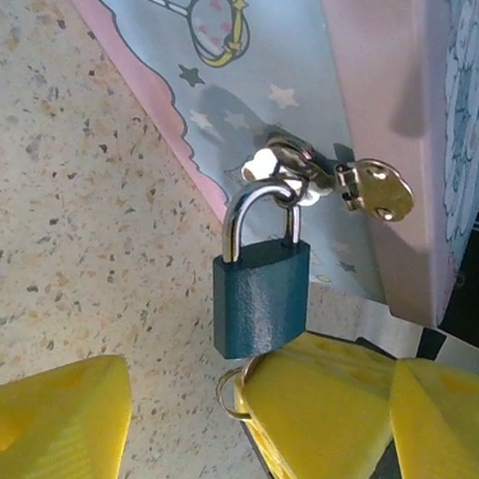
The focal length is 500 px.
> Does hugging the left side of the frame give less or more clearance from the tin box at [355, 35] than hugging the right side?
more
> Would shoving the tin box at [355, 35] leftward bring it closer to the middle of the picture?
yes
